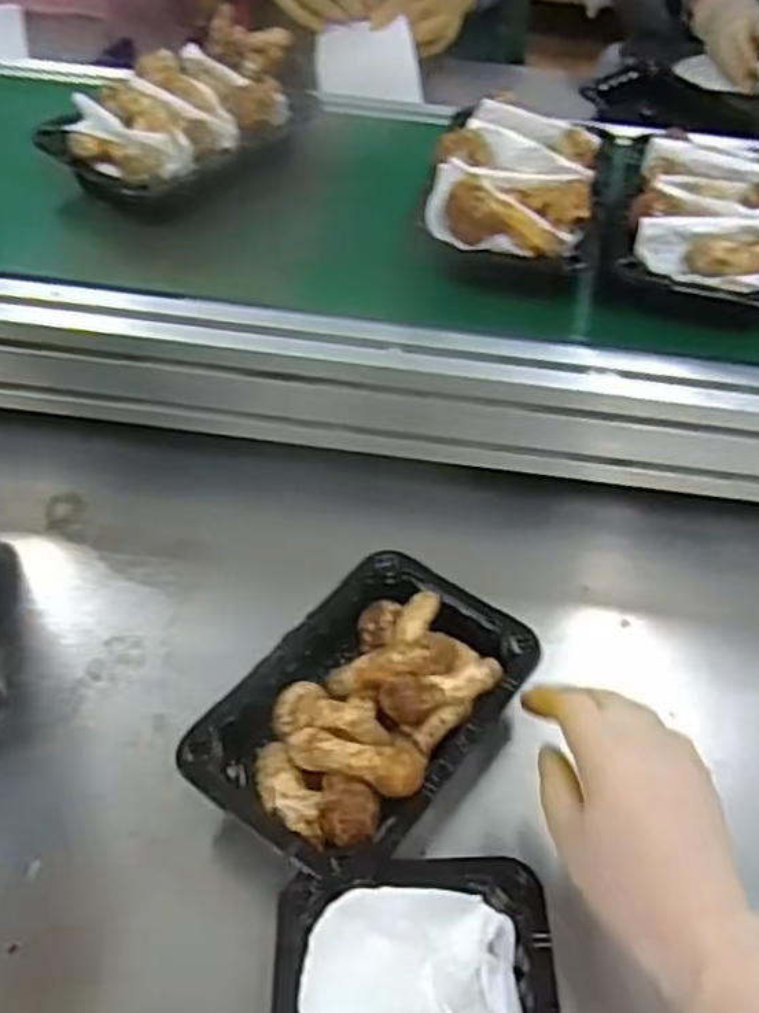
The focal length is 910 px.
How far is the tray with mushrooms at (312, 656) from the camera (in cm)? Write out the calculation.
Endpoints: (457, 584), (257, 835)
Actual size ≈ 18.0 cm
Apparent size = √((457 − 257)² + (835 − 584)²) = 321 px
Distance from the camera = focal length × actual size ÷ apparent size = 910 × 18.0 ÷ 321 = 51.0 cm
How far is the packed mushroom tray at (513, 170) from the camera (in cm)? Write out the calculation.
Endpoints: (435, 165), (594, 200)
Actual size ≈ 11.4 cm
Apparent size = √((594 − 435)² + (200 − 165)²) = 163 px
Distance from the camera = focal length × actual size ÷ apparent size = 910 × 11.4 ÷ 163 = 63.6 cm
